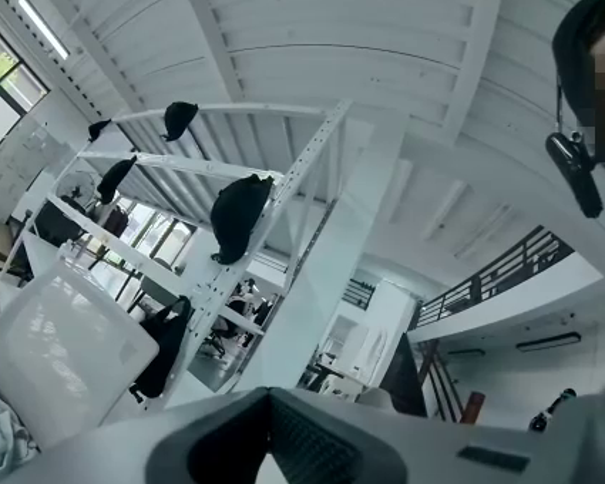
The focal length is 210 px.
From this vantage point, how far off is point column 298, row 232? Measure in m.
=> 0.904 metres
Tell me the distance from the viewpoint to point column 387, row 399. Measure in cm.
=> 203.6 centimetres
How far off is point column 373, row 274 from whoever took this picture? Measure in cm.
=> 601.0 centimetres
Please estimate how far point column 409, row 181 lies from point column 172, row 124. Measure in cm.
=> 400.0 centimetres
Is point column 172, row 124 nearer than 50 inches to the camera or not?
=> yes
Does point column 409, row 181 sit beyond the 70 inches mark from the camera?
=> yes
